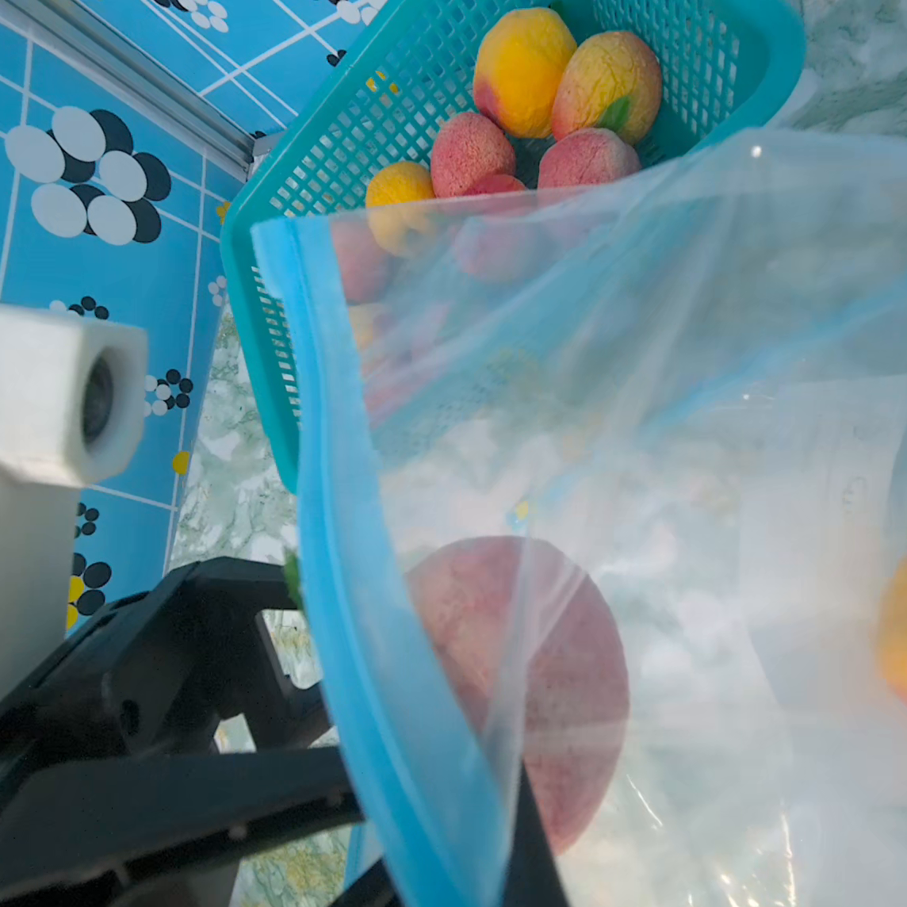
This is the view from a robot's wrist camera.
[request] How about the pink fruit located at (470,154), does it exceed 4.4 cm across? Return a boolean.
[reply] True
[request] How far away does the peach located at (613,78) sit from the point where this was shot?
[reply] 31.9 cm
